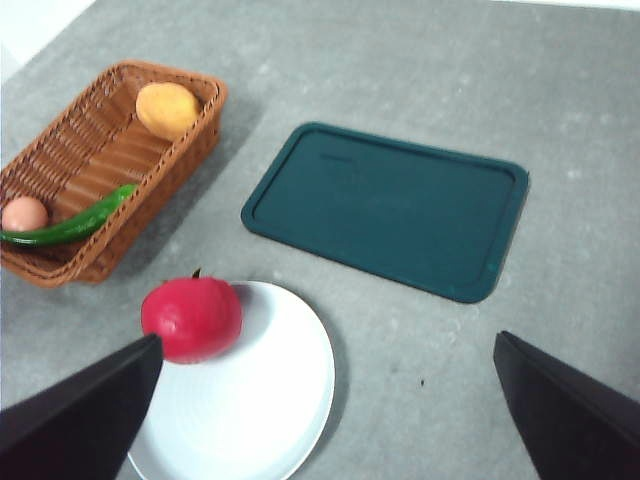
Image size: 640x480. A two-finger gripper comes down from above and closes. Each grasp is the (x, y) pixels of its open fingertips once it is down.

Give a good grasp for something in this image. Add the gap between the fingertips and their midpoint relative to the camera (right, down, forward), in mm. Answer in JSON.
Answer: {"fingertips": [[152, 352], [232, 279]], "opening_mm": 87, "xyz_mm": [-114, 64, 383]}

